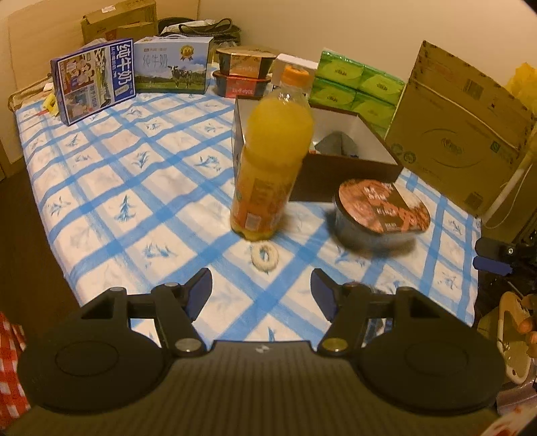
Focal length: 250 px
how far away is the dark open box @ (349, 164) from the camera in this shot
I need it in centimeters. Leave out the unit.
44.2
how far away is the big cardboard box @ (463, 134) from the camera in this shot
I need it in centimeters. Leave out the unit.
50.6
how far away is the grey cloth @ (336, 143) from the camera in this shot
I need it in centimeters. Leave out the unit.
62.2
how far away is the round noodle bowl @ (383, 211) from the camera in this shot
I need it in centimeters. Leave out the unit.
39.7
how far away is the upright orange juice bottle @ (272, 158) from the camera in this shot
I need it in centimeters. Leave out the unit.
31.0
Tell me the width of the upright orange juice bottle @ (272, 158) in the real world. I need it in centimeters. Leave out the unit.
8.5
